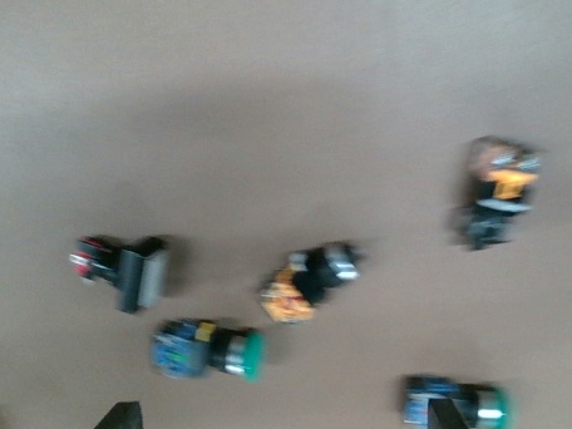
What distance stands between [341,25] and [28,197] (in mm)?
255

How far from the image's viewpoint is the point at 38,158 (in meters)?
0.36

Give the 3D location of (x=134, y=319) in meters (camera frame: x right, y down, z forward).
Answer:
(-0.119, 0.083, 0.389)

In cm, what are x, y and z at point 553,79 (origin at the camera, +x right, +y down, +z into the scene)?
(17.8, -9.0, 31.3)

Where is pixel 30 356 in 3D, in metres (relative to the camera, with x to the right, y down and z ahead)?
(-0.209, 0.117, 0.407)

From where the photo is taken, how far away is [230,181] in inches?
13.82

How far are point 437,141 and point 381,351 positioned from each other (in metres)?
0.17

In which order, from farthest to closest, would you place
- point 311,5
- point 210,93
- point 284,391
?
point 284,391
point 210,93
point 311,5

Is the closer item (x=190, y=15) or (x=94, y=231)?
(x=190, y=15)

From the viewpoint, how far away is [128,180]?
35.6 cm

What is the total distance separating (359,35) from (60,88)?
0.20 metres

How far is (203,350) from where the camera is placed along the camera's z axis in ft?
1.18

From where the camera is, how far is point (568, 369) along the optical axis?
375 millimetres

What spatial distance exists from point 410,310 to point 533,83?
184mm

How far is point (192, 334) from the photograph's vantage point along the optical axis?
0.37 metres

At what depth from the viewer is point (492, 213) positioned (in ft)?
1.02

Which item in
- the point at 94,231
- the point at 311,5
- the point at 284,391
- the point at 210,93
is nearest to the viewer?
the point at 311,5

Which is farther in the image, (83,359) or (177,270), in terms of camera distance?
(83,359)

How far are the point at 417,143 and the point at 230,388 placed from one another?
0.25 m

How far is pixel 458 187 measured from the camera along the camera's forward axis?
0.34m

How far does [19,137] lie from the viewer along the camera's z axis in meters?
0.35

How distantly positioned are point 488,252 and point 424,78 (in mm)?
136

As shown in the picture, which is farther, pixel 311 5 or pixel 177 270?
pixel 177 270
